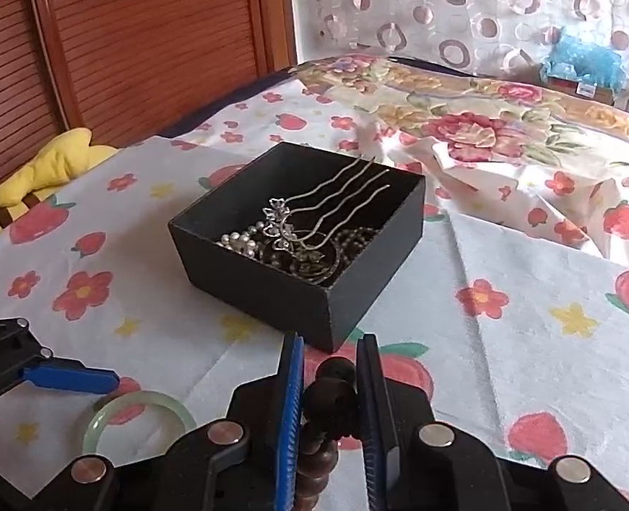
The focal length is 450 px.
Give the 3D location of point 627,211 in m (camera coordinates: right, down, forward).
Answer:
(0.506, -0.066, 0.588)

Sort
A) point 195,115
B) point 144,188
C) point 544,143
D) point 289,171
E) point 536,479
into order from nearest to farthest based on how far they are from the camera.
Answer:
point 536,479 < point 289,171 < point 144,188 < point 544,143 < point 195,115

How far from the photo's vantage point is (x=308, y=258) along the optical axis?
1.012ft

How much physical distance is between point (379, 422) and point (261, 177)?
0.285 metres

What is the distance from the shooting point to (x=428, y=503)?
67 mm

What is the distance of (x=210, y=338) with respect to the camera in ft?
0.917

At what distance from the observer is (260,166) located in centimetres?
34.2

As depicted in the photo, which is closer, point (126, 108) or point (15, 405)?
point (15, 405)

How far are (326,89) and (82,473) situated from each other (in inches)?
49.87

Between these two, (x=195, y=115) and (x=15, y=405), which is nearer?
(x=15, y=405)

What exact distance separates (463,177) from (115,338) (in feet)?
2.317

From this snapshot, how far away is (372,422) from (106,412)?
21.1 centimetres

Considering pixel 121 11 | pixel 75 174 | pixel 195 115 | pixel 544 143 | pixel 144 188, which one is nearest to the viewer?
pixel 144 188

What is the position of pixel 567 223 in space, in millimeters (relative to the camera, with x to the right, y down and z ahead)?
(405, -49, 631)

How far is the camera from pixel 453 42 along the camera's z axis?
6.104 ft

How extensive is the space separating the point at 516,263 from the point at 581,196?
61.3cm

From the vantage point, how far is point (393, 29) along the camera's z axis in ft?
6.486

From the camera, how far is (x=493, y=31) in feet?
5.637

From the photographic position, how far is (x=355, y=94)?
1231 mm

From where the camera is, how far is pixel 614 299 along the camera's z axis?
263 mm

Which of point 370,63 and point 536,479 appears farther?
point 370,63

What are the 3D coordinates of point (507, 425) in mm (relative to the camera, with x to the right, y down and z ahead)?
(103, 92, 211)

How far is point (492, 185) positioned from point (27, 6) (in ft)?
3.354
